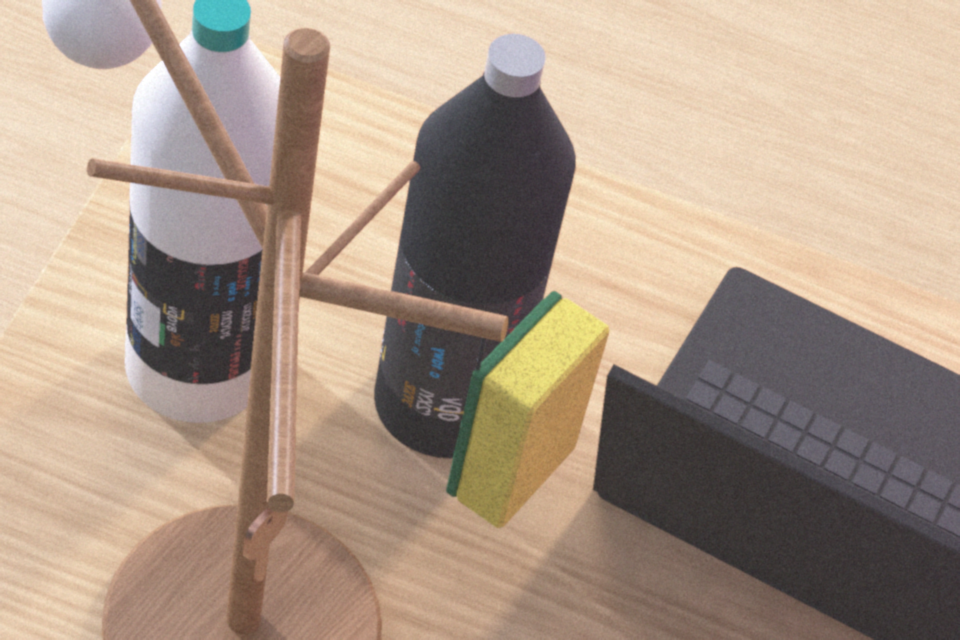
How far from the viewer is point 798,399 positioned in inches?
60.36

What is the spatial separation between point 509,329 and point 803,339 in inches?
10.06

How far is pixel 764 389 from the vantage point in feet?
5.030

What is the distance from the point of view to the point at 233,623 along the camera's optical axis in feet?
4.504

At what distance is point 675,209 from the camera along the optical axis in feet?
5.348

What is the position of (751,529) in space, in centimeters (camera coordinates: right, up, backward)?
(15.5, -11.9, -139.4)

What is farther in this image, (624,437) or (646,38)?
(646,38)

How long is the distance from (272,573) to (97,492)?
11.9cm

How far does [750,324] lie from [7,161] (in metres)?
1.268

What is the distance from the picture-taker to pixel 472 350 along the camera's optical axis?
1.397 metres

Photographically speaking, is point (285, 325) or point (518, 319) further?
point (518, 319)

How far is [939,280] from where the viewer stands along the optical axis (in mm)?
2694

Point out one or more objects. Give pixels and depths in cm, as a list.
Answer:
- sponge (526, 408): 113.4 cm
- bottle (473, 237): 131.8 cm

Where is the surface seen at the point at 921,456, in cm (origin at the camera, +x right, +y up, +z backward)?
(27.4, -8.5, -151.9)

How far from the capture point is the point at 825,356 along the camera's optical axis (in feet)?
5.107

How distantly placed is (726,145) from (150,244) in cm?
149.5

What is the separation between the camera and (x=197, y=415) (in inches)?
57.92

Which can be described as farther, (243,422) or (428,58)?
(428,58)
